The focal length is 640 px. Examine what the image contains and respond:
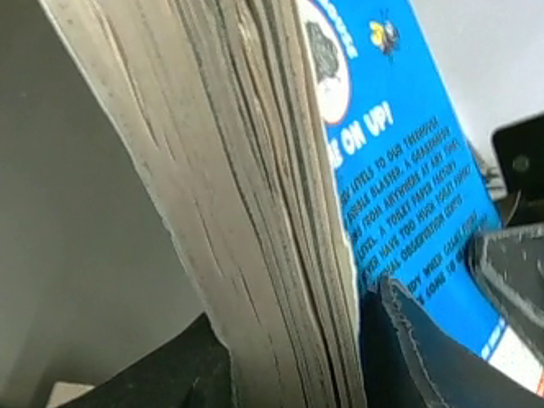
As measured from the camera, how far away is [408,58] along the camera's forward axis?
0.182 meters

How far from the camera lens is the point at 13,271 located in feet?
1.340

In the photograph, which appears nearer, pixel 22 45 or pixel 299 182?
pixel 299 182

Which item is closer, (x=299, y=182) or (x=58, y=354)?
(x=299, y=182)

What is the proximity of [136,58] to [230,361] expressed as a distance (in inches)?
1.90

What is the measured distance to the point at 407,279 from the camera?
0.155 metres

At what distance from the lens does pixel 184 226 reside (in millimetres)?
99

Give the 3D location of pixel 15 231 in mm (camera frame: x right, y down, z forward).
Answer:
(-161, 18, 411)

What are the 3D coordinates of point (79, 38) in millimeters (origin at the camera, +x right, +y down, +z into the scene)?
(-26, -23, 89)

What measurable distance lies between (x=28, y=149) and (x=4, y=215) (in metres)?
0.045

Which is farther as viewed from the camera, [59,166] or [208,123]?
[59,166]

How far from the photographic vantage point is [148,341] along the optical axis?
48.1cm

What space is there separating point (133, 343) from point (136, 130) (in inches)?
15.84

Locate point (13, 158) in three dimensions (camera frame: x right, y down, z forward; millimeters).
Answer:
(-162, -29, 413)

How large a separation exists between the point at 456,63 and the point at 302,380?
76.8cm

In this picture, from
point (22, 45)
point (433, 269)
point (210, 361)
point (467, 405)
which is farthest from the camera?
point (22, 45)

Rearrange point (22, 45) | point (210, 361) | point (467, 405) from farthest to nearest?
1. point (22, 45)
2. point (210, 361)
3. point (467, 405)

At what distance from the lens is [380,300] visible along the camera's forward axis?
128 mm

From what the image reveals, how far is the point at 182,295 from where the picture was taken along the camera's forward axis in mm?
508

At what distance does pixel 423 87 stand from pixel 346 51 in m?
0.039

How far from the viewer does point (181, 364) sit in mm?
95

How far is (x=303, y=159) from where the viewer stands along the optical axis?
101mm

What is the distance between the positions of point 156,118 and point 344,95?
0.068 m
